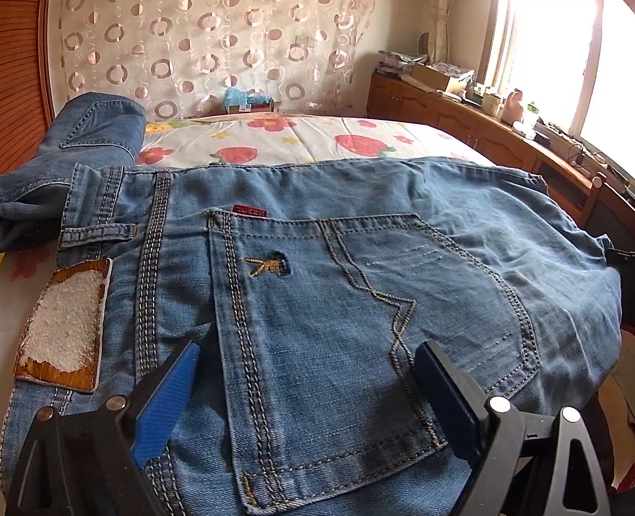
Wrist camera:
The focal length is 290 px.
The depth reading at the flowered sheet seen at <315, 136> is 13.6 in.
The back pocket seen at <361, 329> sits 4.6 in from the camera.
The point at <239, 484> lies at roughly 2.5 in from the camera.
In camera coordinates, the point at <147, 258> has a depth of 4.9 in.
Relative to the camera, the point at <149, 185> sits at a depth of 6.3 in.
